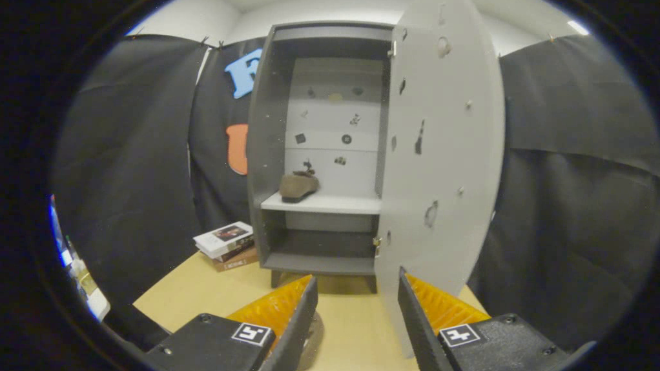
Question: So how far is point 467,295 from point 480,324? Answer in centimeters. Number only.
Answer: 72.8

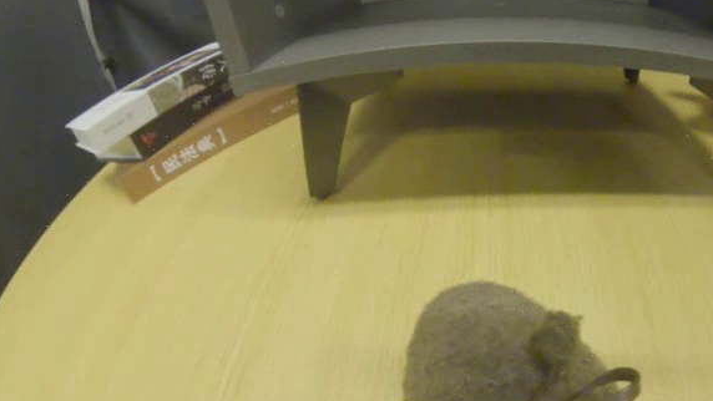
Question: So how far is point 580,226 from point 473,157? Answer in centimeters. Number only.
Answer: 13.0

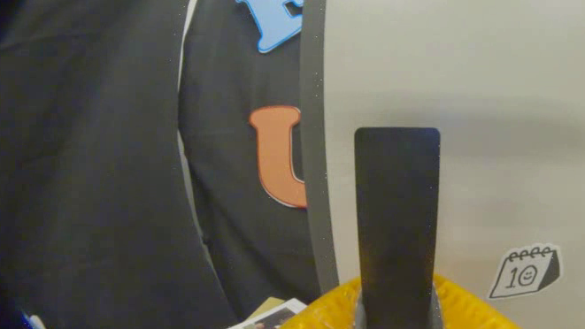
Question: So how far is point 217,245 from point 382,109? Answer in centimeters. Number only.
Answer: 93.6

